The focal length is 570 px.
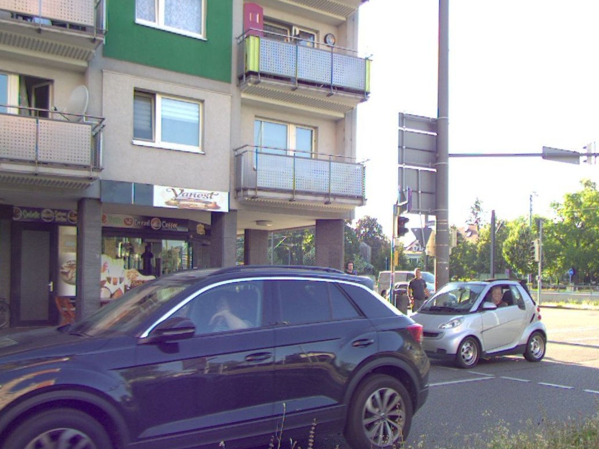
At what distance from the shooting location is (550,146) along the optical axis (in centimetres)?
2273

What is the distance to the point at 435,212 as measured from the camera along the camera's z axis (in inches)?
770

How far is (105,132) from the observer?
13436 mm

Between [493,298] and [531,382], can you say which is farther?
[493,298]

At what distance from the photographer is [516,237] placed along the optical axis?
2578 inches

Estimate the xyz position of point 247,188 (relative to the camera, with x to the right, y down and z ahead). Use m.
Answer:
(-1.35, -0.89, 14.75)

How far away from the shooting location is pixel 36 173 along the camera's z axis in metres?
12.2

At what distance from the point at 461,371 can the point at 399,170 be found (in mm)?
11153

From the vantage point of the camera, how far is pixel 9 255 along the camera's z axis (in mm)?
14713

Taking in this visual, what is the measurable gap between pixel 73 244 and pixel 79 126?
9.64ft

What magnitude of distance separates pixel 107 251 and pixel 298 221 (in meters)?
6.52

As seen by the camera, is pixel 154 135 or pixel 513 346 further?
pixel 154 135

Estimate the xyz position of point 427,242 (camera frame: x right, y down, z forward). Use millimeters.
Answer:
(4395, 602, 19953)

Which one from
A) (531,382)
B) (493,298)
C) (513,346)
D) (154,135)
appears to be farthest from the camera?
(154,135)

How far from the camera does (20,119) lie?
1169cm

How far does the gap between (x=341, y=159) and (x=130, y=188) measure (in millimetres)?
5744

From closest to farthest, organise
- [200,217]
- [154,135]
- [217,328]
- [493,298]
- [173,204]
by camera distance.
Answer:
1. [217,328]
2. [493,298]
3. [154,135]
4. [173,204]
5. [200,217]

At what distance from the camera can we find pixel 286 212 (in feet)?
55.6

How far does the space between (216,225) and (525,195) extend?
2556 inches

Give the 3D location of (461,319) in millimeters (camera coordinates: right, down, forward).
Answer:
(2937, 1666, 10470)

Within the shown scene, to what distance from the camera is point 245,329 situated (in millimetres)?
4056

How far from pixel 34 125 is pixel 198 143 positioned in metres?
4.15

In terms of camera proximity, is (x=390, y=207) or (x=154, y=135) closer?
(x=154, y=135)
